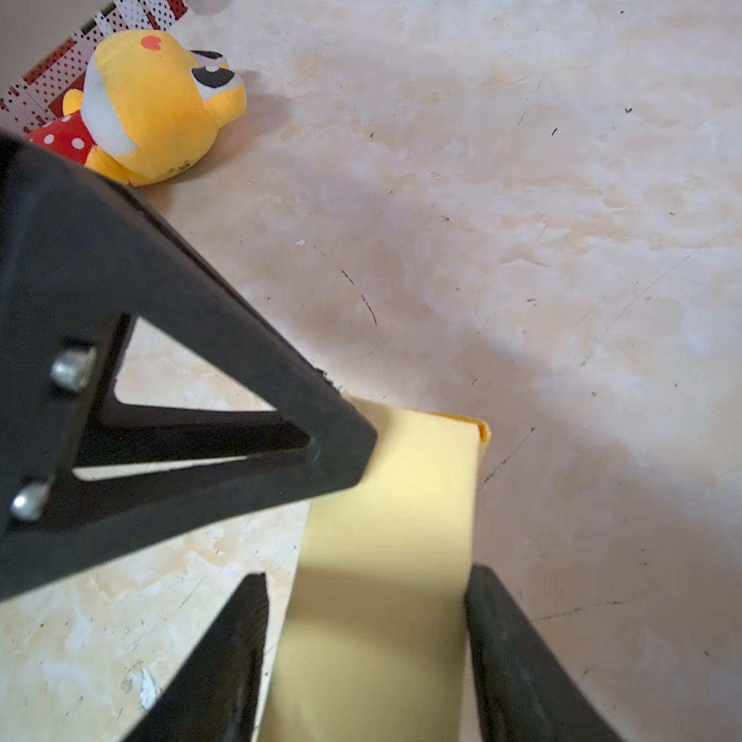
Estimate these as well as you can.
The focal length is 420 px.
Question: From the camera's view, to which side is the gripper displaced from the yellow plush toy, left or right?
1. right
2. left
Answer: 1

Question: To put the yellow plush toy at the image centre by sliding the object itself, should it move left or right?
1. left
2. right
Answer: 2

